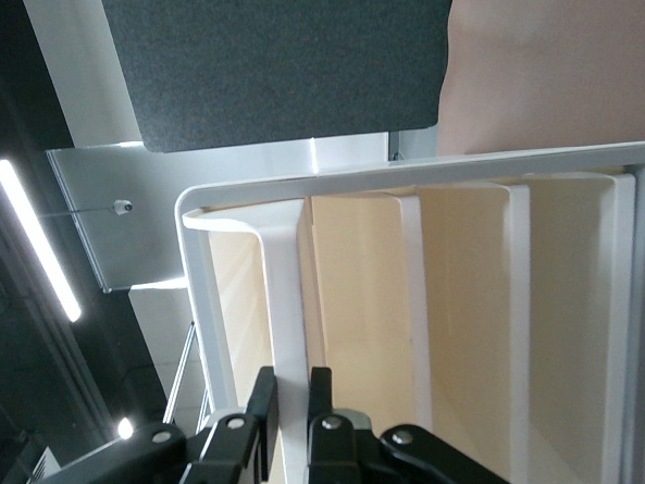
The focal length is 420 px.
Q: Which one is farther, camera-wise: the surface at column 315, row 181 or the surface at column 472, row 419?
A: the surface at column 472, row 419
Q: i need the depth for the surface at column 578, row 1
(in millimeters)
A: about 322 millimeters
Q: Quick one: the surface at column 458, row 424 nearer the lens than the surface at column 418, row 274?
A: no
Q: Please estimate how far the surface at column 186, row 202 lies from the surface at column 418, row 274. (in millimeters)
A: about 140 millimeters
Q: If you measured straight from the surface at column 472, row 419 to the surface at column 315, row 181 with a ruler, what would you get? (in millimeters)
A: about 255 millimeters
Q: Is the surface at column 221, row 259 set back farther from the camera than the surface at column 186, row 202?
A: yes
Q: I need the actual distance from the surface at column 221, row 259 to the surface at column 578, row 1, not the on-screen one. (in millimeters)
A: about 328 millimeters
